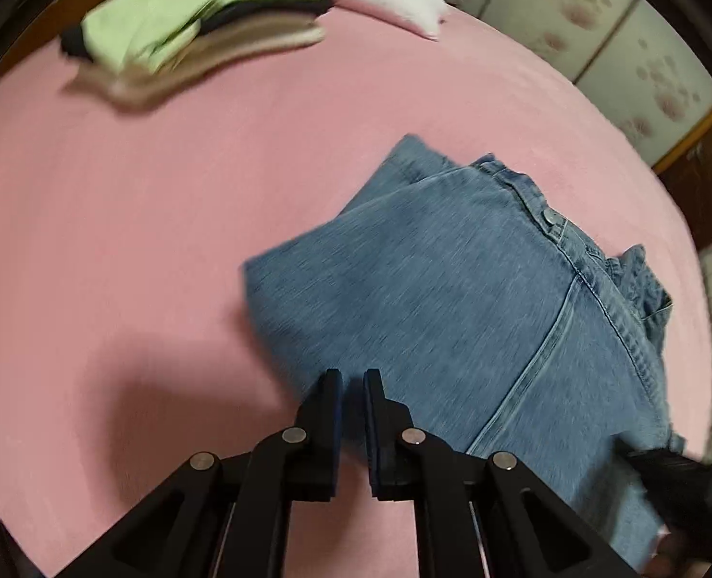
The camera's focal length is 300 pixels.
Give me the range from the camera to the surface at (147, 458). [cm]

Roughly 10cm.

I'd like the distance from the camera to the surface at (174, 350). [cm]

Roughly 13cm.

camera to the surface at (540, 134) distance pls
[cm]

Roughly 32cm.

